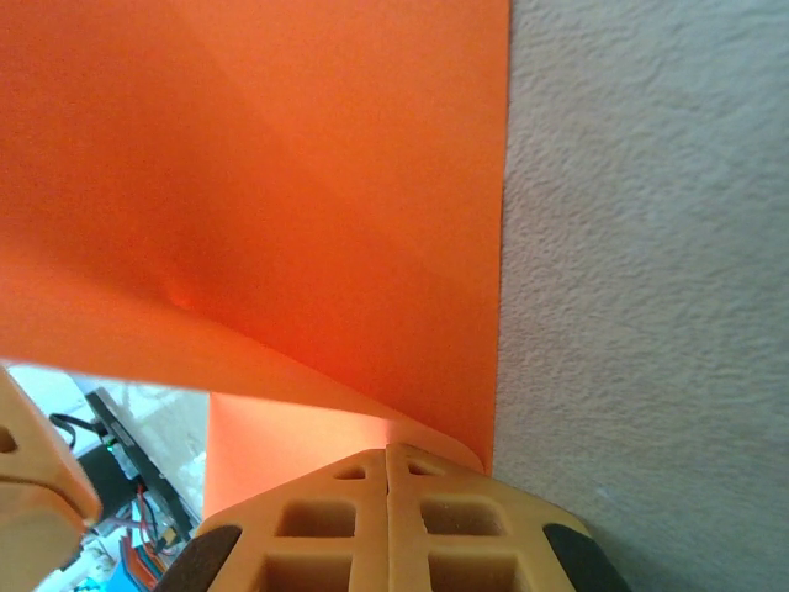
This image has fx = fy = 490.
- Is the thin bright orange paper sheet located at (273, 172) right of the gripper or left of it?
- Left
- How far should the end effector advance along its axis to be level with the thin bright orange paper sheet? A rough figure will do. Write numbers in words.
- Seven millimetres
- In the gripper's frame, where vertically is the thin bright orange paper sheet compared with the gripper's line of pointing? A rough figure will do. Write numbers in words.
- Fifty-five millimetres up
